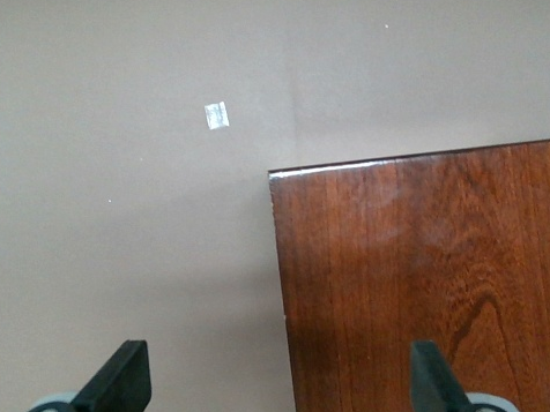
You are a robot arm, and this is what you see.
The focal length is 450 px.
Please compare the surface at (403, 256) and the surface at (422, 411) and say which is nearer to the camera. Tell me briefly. the surface at (422, 411)
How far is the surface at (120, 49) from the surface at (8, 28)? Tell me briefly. It's about 14 centimeters.
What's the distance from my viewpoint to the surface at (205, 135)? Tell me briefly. That's 55 centimeters.
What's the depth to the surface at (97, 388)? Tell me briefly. 12 centimeters from the camera.
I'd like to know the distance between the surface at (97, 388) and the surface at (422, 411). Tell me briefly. Estimated: 9 centimeters.
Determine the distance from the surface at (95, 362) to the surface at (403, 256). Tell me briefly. Looks like 43 centimeters.
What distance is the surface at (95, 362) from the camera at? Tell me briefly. 57 centimeters.
